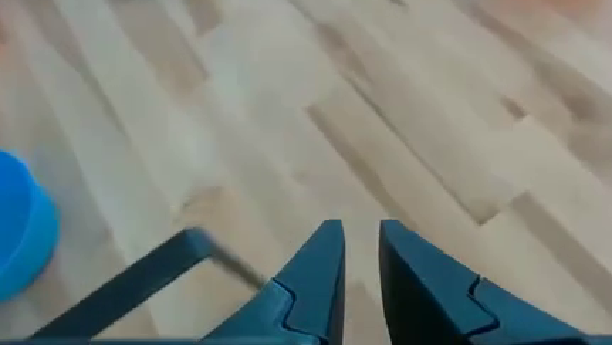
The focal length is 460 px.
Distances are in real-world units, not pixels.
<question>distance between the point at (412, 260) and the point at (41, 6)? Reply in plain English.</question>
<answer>They're about 21.0 inches apart.</answer>
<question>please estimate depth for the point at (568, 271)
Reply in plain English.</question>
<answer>About 11.4 inches.</answer>
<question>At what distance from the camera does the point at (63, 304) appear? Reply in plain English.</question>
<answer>Its depth is about 13.6 inches.</answer>
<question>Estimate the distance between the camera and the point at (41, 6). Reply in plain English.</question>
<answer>It's about 19.1 inches away.</answer>
